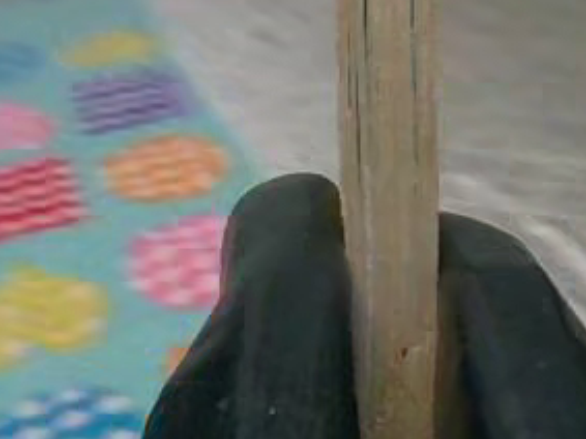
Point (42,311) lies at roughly 682 millimetres from the camera.
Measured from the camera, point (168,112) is 944 millimetres away.
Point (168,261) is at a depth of 726 millimetres.
